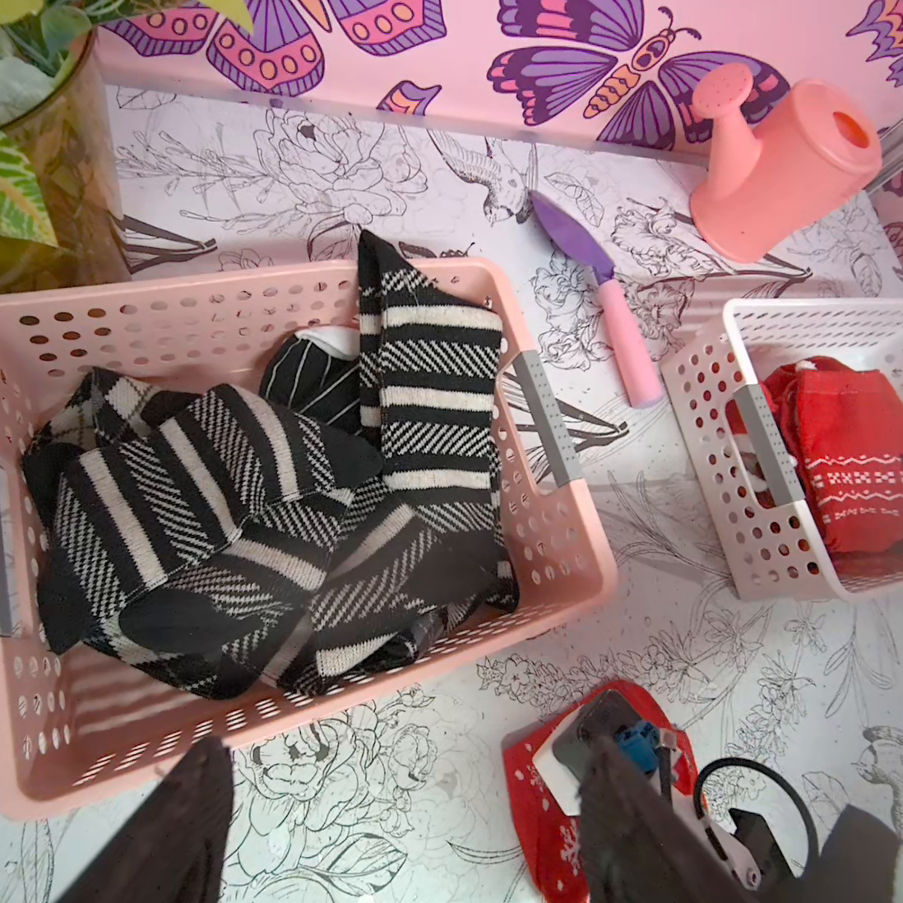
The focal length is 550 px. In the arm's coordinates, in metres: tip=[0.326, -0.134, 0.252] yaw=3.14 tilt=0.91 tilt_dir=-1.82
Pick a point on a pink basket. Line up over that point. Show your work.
Pink basket: at (82, 727)
Where the gripper would land: (298, 734)
Error right in the picture: about -0.098 m
Error up in the picture: about 0.002 m
Picture right, in the arm's axes = (cos(yaw), sin(yaw)) = (cos(3.14), sin(3.14)) = (-1.000, 0.002)
Picture up, in the arm's axes = (-sin(yaw), cos(yaw)) = (-0.002, -1.000)
Move = error right * picture right + error up * picture up = -0.098 * (-1.000, 0.002) + 0.002 * (-0.002, -1.000) = (0.098, -0.002) m
Target = tip + move = (0.326, -0.134) + (0.098, -0.002) = (0.424, -0.136) m
Length of the move = sqrt(0.098^2 + (-0.002)^2) = 0.098 m
Lined up before moving (within 0.02 m)? 0.098 >= 0.02, so no
